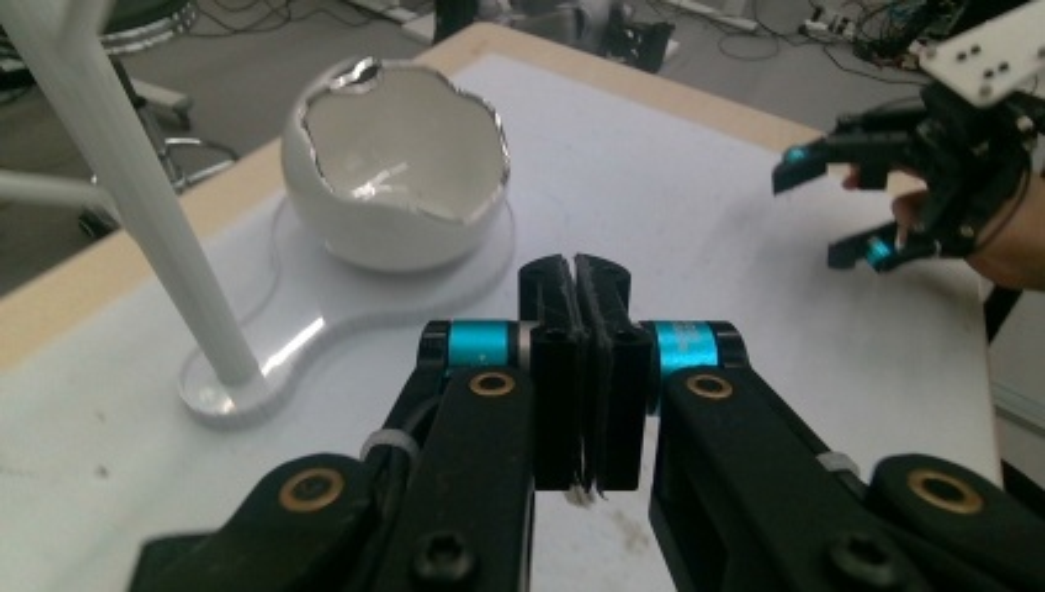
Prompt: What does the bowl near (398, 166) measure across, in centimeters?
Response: About 12.6 centimeters.

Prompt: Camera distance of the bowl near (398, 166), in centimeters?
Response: 36.2 centimeters or so.

